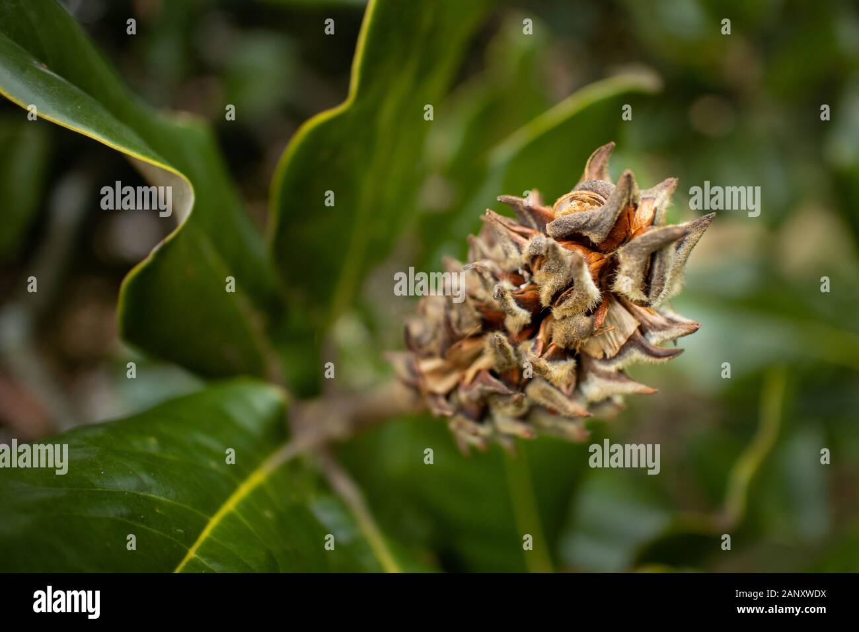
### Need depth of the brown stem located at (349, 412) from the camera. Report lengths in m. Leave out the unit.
0.274

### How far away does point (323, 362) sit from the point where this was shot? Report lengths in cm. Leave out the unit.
30.4

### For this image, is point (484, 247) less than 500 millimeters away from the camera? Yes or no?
Yes

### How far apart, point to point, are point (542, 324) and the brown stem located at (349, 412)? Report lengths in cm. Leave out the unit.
8.2

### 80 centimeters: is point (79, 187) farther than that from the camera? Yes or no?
No

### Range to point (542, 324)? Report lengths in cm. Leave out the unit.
20.9

